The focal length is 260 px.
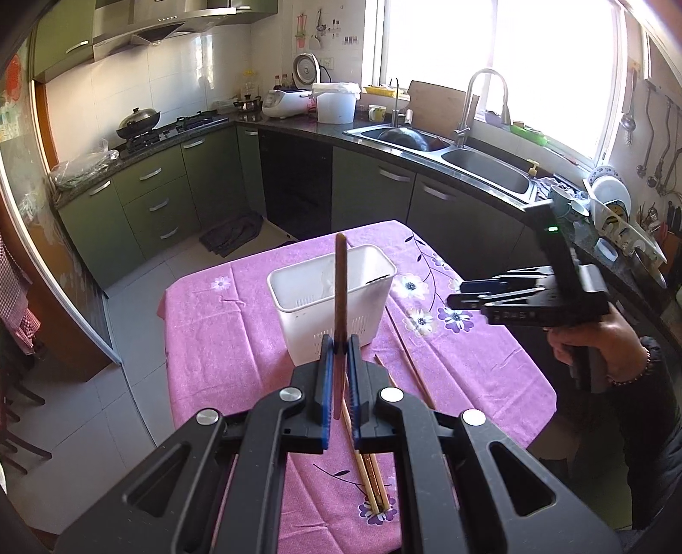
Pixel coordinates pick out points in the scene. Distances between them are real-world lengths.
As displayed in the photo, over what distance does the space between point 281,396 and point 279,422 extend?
12 mm

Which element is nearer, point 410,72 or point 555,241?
point 555,241

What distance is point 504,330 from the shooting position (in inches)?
17.11

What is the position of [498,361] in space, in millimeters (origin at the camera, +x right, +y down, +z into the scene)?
(278, 147, 389)

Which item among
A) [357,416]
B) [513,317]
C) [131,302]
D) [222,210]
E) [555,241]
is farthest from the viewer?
[222,210]

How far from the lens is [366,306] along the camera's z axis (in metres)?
0.322

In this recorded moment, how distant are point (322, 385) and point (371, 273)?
0.273 metres

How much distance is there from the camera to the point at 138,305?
4.243ft

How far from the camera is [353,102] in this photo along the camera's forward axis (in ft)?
3.727

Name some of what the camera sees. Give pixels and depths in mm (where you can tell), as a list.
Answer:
- white holder (328, 298)
- tabletop (212, 331): 414 mm

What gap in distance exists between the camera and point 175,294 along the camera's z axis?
18.35 inches

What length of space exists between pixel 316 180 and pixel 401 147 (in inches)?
18.41

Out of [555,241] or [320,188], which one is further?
[320,188]

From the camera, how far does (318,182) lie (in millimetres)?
1219

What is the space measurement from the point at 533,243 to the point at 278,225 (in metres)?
1.494

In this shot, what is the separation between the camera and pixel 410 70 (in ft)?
3.834

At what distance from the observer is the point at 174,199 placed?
139.6 centimetres

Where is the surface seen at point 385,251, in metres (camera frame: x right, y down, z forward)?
(0.098, -0.056, 0.580)
